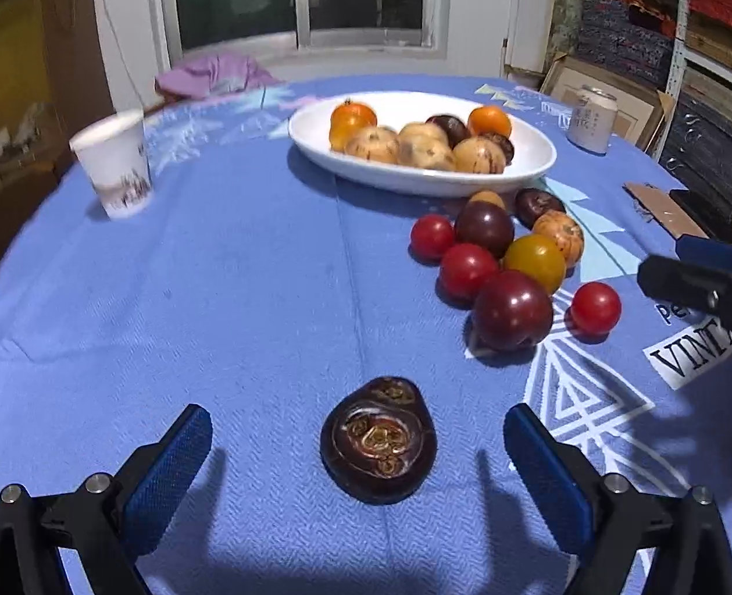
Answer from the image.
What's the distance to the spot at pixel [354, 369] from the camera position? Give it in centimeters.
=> Looks like 16.3 cm.
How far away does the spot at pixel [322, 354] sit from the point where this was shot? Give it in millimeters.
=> Its depth is about 169 mm.
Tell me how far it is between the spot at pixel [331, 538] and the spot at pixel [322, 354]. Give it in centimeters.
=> roughly 8.6 cm
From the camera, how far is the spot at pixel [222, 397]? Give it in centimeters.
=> The spot at pixel [222, 397] sits about 14.9 cm away.
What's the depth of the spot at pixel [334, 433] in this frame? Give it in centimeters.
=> Its depth is about 12.2 cm.
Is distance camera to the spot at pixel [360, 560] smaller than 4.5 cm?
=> no
